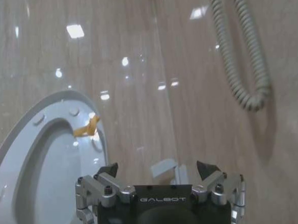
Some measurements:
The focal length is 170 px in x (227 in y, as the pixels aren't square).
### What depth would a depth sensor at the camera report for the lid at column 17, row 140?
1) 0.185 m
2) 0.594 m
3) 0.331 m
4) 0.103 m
2)

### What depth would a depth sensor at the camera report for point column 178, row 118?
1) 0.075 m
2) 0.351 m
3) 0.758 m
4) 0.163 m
3)

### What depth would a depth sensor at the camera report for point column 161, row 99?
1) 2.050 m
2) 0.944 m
2)

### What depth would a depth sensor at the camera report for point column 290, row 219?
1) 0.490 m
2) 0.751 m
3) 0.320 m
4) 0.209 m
4)

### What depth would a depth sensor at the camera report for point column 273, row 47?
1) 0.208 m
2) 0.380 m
1)

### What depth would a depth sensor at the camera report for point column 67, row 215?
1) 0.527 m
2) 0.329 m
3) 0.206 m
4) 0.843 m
1)

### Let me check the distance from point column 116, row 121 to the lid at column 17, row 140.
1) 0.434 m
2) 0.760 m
1)

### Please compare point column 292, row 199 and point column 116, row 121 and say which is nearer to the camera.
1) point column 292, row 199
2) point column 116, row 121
1)

